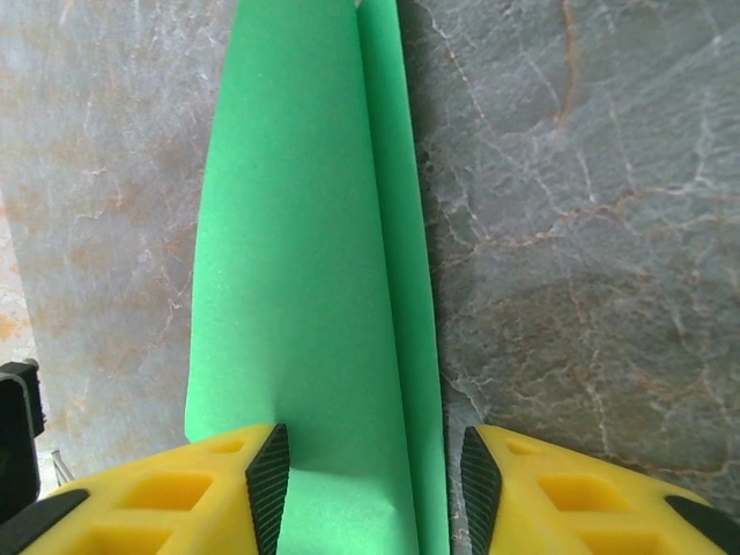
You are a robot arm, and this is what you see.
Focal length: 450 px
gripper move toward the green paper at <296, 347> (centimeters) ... 2 left, 2 up, 1 forward
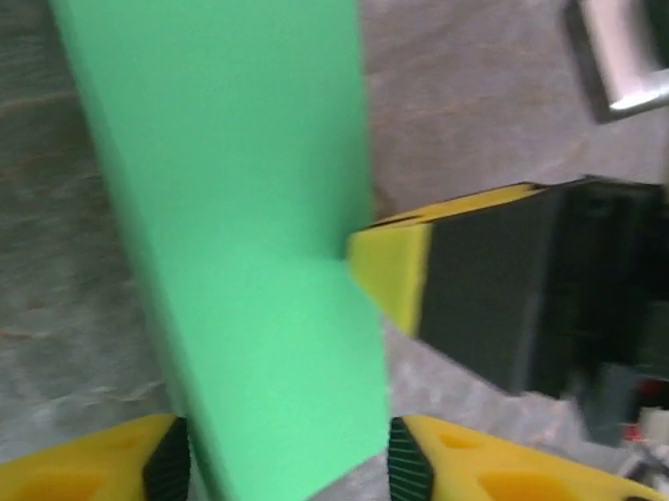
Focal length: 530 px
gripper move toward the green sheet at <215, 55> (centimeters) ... 2 left, 6 up, 9 forward
